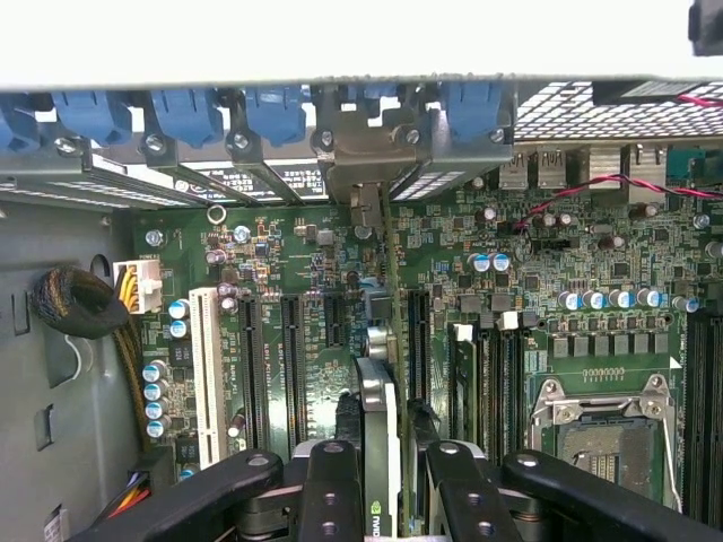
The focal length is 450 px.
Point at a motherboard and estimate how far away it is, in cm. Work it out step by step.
Pixel: (538, 339)
Edge pixels: (161, 311), (685, 343)
Size in the image = sqrt((685 - 161)^2 + (343 - 311)^2) = 525 px
Real size: about 26.4 cm
Distance from the camera = focal length * real size / size in the image = 450 * 26.4 / 525 = 22.6 cm
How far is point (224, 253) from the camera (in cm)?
21.4
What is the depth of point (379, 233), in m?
0.212
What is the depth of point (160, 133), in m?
0.102
